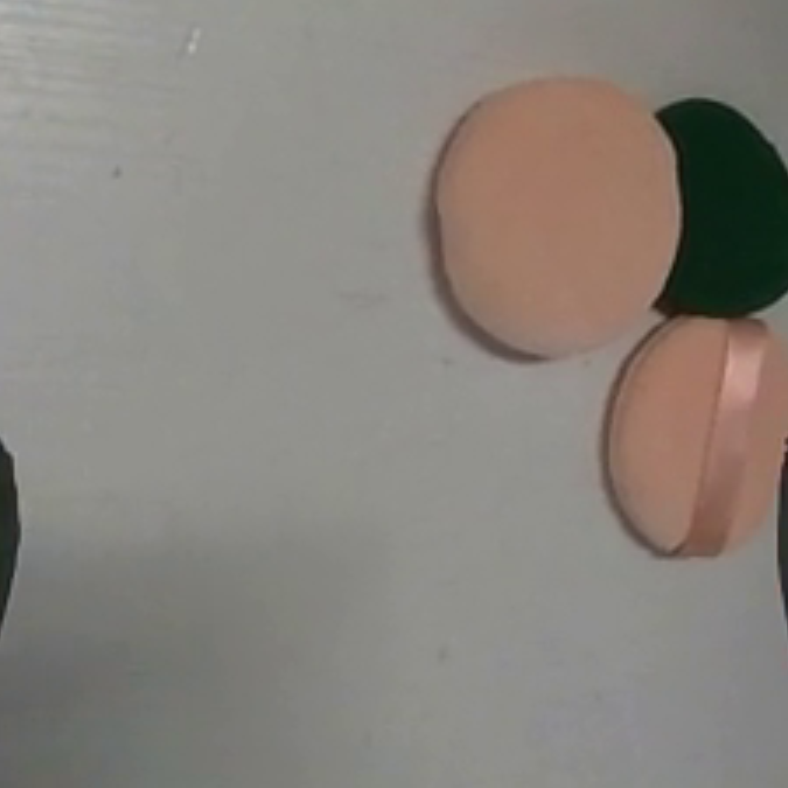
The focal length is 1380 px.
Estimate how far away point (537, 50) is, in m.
0.299
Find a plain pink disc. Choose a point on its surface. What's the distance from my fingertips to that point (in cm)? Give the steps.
Where the fingertips would meet: pixel (389, 465), depth: about 14.9 cm
Plain pink disc: pixel (555, 183), depth: about 29.0 cm
Ahead = object depth - fingertip depth = 29.0 - 14.9 = 14.1 cm
Right of the fingertips: about 3.0 cm
Down from the fingertips: about -4.3 cm
Total distance = sqrt(ahead^2 + right^2 + down^2) = sqrt(14.1^2 + 3.0^2 + (-4.3)^2) = 15.0 cm
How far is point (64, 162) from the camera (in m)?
0.241
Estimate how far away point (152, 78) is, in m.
0.249
